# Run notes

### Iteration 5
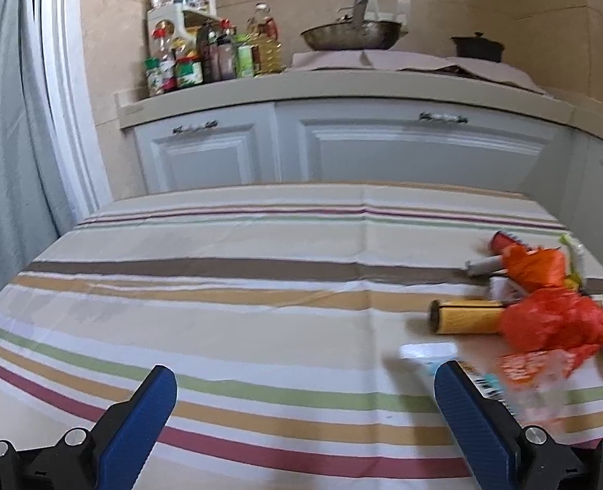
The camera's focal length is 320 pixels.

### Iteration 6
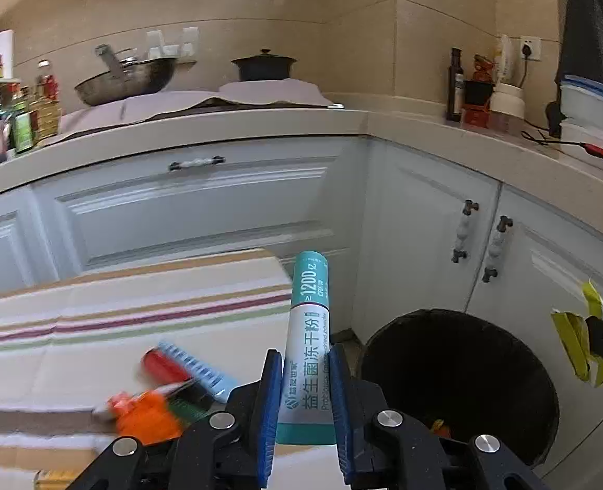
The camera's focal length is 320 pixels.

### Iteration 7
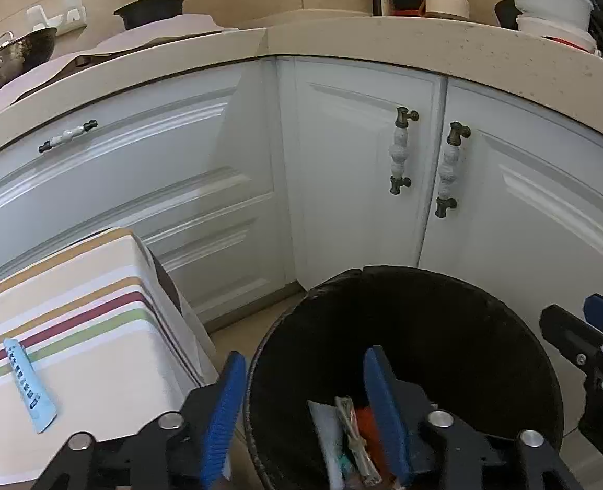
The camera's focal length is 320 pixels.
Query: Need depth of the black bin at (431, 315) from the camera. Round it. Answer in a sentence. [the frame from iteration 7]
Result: The camera depth at the black bin at (431, 315) is 0.33 m.
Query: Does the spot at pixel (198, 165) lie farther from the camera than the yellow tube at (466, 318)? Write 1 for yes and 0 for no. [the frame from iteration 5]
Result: 1
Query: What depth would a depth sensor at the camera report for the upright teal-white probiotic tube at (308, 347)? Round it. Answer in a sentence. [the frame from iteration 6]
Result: The upright teal-white probiotic tube at (308, 347) is at a depth of 0.12 m.
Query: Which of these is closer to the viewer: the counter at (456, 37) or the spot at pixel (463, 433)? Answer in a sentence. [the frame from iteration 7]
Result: In the comparison between the counter at (456, 37) and the spot at pixel (463, 433), the closer to the camera is the spot at pixel (463, 433).
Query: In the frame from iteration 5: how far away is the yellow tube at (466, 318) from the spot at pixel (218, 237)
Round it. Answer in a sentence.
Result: In the real scene, the spot at pixel (218, 237) and the yellow tube at (466, 318) are separated by 0.27 m, point to point.
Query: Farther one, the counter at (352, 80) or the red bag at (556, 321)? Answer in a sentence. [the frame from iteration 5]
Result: Of the counter at (352, 80) and the red bag at (556, 321), the one sitting further away is the counter.
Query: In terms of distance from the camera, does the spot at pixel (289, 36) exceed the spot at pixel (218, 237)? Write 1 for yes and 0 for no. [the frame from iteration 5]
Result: 1
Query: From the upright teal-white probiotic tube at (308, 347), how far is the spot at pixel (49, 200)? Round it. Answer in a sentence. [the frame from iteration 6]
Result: The real-world distance between the upright teal-white probiotic tube at (308, 347) and the spot at pixel (49, 200) is approximately 0.72 m.
